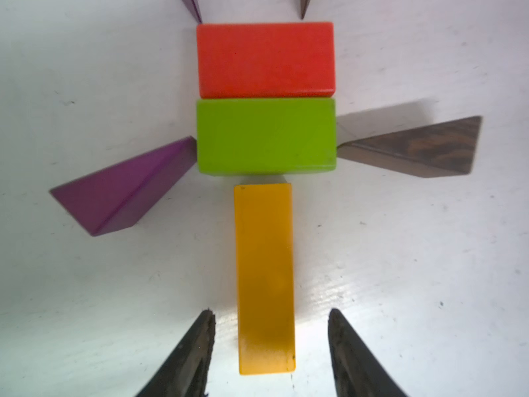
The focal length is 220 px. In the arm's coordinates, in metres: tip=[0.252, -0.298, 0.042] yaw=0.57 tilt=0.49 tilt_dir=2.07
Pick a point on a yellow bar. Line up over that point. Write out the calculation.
Yellow bar: at (264, 261)
Going straight down, the gripper lands at: (271, 307)
Error right in the image ≈ -0.003 m
Error up in the image ≈ 0.021 m
Image right, in the arm's axes = (cos(yaw), sin(yaw)) = (cos(0.57), sin(0.57)) = (0.842, 0.540)
Image up, in the arm's axes = (-sin(yaw), cos(yaw)) = (-0.540, 0.842)
Move = error right * image right + error up * image up = -0.003 * (0.842, 0.540) + 0.021 * (-0.540, 0.842) = (-0.014, 0.016) m
Target = tip + move = (0.252, -0.298) + (-0.014, 0.016) = (0.238, -0.282) m
Distance to move = sqrt((-0.014)^2 + 0.016^2) = 0.021 m
Already lined up (within 0.02 m)? 0.021 >= 0.02, so no
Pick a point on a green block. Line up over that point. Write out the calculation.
Green block: at (265, 136)
Going straight down, the gripper lands at: (271, 307)
Error right in the image ≈ -0.002 m
Error up in the image ≈ 0.074 m
Image right, in the arm's axes = (cos(yaw), sin(yaw)) = (cos(0.57), sin(0.57)) = (0.842, 0.540)
Image up, in the arm's axes = (-sin(yaw), cos(yaw)) = (-0.540, 0.842)
Move = error right * image right + error up * image up = -0.002 * (0.842, 0.540) + 0.074 * (-0.540, 0.842) = (-0.042, 0.061) m
Target = tip + move = (0.252, -0.298) + (-0.042, 0.061) = (0.210, -0.237) m
Distance to move = sqrt((-0.042)^2 + 0.061^2) = 0.074 m
Already lined up (within 0.02 m)? 0.074 >= 0.02, so no
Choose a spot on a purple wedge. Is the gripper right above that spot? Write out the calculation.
Purple wedge: at (126, 191)
Going straight down, the gripper lands at: (271, 307)
Error right in the image ≈ -0.061 m
Error up in the image ≈ 0.052 m
Image right, in the arm's axes = (cos(yaw), sin(yaw)) = (cos(0.57), sin(0.57)) = (0.842, 0.540)
Image up, in the arm's axes = (-sin(yaw), cos(yaw)) = (-0.540, 0.842)
Move = error right * image right + error up * image up = -0.061 * (0.842, 0.540) + 0.052 * (-0.540, 0.842) = (-0.079, 0.011) m
Target = tip + move = (0.252, -0.298) + (-0.079, 0.011) = (0.173, -0.287) m
Distance to move = sqrt((-0.079)^2 + 0.011^2) = 0.080 m
Lined up (within 0.02 m)? 0.080 >= 0.02, so no
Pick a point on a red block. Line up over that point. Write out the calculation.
Red block: at (265, 60)
Going straight down, the gripper lands at: (271, 307)
Error right in the image ≈ -0.002 m
Error up in the image ≈ 0.106 m
Image right, in the arm's axes = (cos(yaw), sin(yaw)) = (cos(0.57), sin(0.57)) = (0.842, 0.540)
Image up, in the arm's axes = (-sin(yaw), cos(yaw)) = (-0.540, 0.842)
Move = error right * image right + error up * image up = -0.002 * (0.842, 0.540) + 0.106 * (-0.540, 0.842) = (-0.059, 0.088) m
Target = tip + move = (0.252, -0.298) + (-0.059, 0.088) = (0.193, -0.210) m
Distance to move = sqrt((-0.059)^2 + 0.088^2) = 0.106 m
Already lined up (within 0.02 m)? 0.106 >= 0.02, so no
